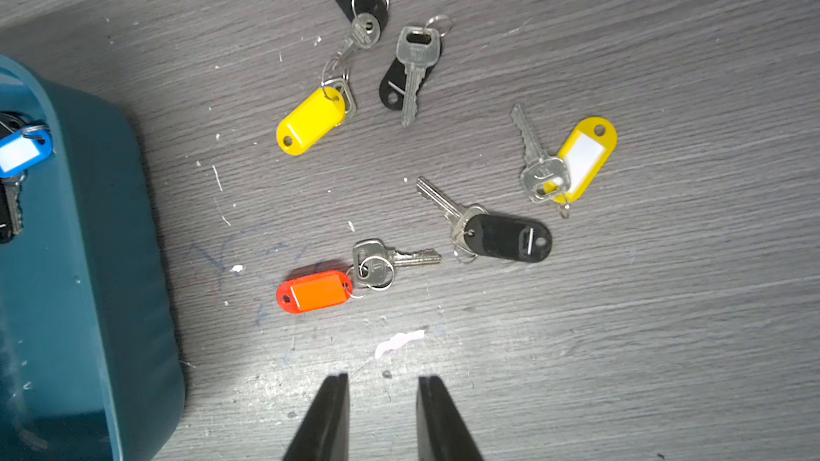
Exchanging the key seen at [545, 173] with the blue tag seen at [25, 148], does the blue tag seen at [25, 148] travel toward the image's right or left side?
right
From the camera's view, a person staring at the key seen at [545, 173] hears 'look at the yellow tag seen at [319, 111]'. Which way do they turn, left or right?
left
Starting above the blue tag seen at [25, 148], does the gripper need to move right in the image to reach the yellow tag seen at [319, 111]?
yes
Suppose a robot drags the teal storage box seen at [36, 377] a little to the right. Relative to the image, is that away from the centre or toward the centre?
toward the centre
